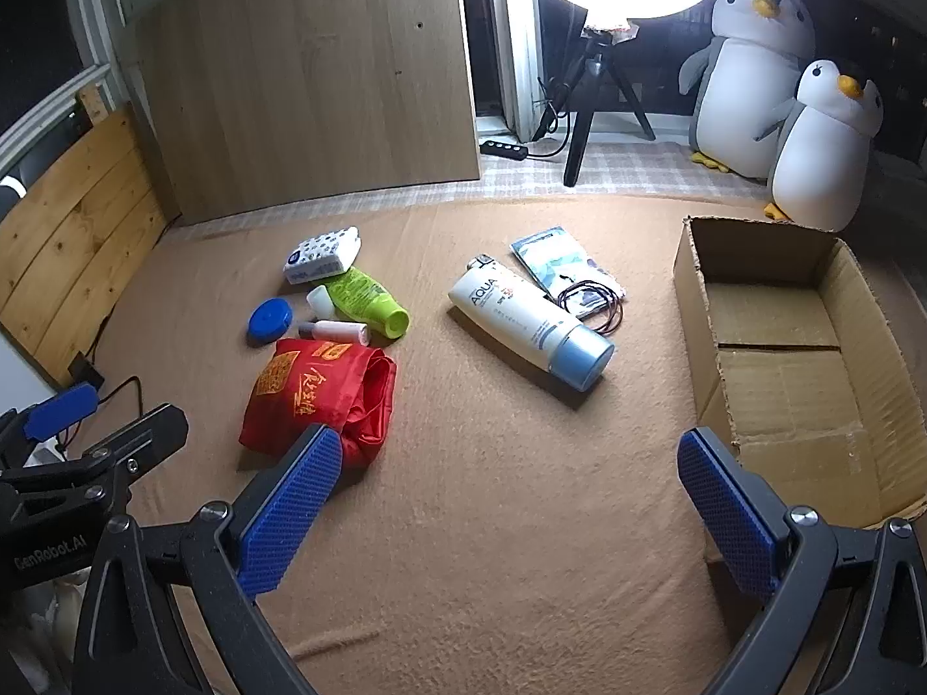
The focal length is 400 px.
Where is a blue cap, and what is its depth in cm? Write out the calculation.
Position in the image: (580, 357)
Edge pixels: (566, 381), (596, 333)
Size in the image = √((596 − 566)² + (381 − 333)²) = 57 px
Physical size ≈ 4.1 cm
Depth = focal length × physical size ÷ size in the image = 400 × 4.1 ÷ 57 = 28.8 cm
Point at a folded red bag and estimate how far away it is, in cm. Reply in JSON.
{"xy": [317, 388], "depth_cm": 25.6}
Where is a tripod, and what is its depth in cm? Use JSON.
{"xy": [595, 75], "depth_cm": 40.8}
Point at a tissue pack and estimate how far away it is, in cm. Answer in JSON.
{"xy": [322, 254], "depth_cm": 36.7}
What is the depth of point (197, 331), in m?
0.370
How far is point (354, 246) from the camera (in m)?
0.395
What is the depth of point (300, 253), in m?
0.380
